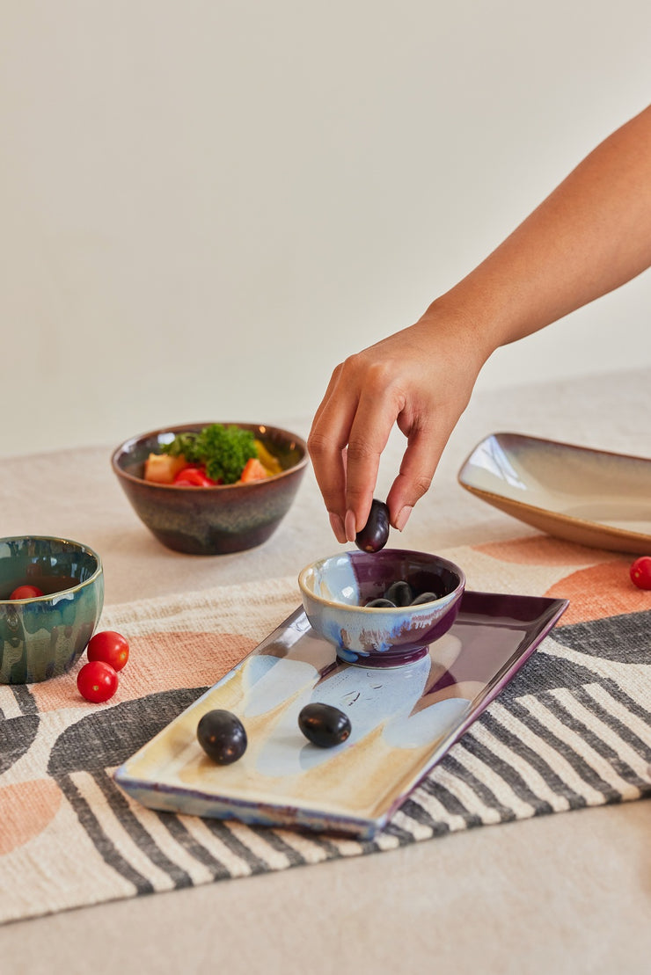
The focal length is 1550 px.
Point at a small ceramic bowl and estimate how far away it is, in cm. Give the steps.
Pixel: (216, 503)
Opposite edges: (127, 495), (295, 493)
Size in pixels = √((295 − 127)² + (495 − 493)²) = 168 px
Real size ≈ 12.0 cm
Distance = focal length × real size ÷ size in pixels = 1550 × 12.0 ÷ 168 = 110.7 cm
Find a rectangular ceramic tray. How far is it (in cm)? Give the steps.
Pixel: (373, 709)
Opposite edges: (139, 798), (564, 607)
Size in pixels = √((564 − 139)² + (798 − 607)²) = 466 px
Real size ≈ 25.1 cm
Distance = focal length × real size ÷ size in pixels = 1550 × 25.1 ÷ 466 = 83.5 cm
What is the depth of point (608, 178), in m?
0.991
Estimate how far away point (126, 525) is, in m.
1.200
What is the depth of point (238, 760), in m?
0.805
